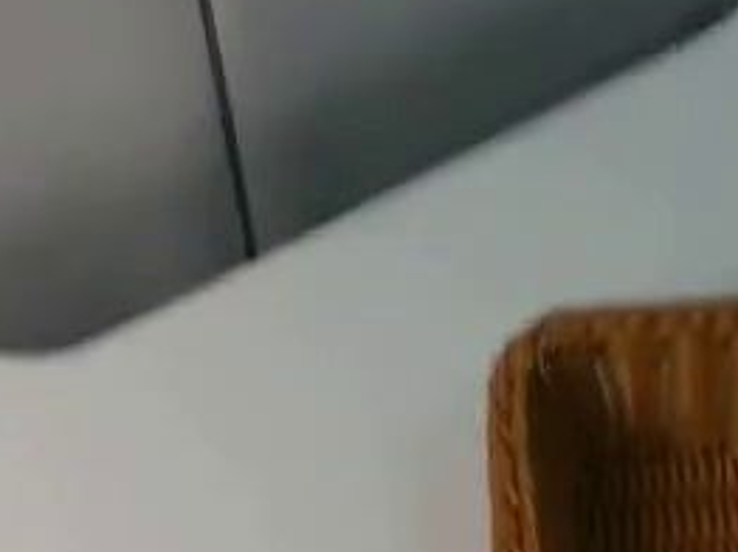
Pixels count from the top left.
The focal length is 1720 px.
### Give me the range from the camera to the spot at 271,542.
Maybe 65.7 centimeters.

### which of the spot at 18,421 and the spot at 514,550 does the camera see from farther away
I'd go with the spot at 18,421.

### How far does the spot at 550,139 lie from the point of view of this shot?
Maybe 77.5 centimeters.

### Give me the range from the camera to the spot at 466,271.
Somewhere near 73.1 centimeters.

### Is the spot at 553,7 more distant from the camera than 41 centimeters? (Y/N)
Y.

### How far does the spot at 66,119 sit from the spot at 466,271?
They're about 17.1 centimeters apart.

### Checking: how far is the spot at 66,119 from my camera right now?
The spot at 66,119 sits about 69.2 centimeters away.

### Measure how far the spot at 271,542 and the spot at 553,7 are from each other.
I get 28.1 centimeters.

